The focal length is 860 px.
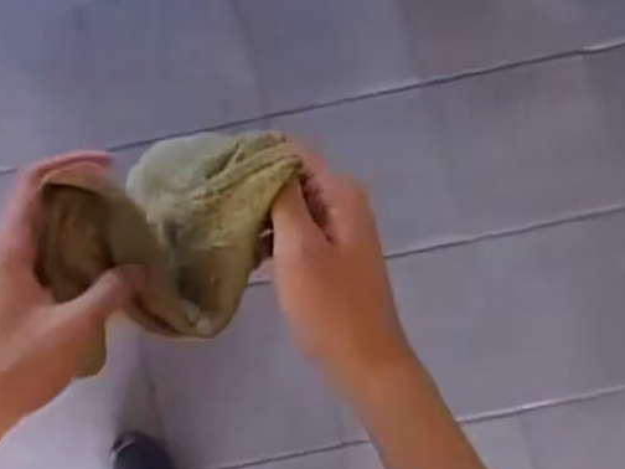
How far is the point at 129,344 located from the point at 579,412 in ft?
2.474

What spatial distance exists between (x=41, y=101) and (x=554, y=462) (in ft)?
3.550

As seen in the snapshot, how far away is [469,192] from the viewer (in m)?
1.559

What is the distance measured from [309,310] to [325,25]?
124.7 cm

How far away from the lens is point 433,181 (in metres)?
1.570

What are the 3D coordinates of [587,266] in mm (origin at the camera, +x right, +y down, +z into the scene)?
(448, 54, 1555)

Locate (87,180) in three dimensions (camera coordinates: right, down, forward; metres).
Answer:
(-0.113, -0.027, 0.419)

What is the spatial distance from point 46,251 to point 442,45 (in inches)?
49.01

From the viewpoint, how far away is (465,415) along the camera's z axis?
1.532m

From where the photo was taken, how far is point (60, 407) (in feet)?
4.605

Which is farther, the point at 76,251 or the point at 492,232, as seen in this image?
the point at 492,232

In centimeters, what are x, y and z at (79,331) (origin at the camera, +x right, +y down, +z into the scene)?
(-11.3, 4.8, 40.7)

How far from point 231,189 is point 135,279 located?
0.068 m

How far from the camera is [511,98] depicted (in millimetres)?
1566

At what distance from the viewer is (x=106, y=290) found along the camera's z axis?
0.415 metres

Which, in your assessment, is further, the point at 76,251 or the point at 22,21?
the point at 22,21

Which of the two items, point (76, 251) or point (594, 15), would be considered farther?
point (594, 15)

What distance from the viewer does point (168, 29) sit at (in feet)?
5.140

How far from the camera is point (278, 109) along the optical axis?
5.165ft

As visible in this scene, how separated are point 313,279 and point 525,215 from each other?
120.5 centimetres

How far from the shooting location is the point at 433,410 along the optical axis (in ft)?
1.357
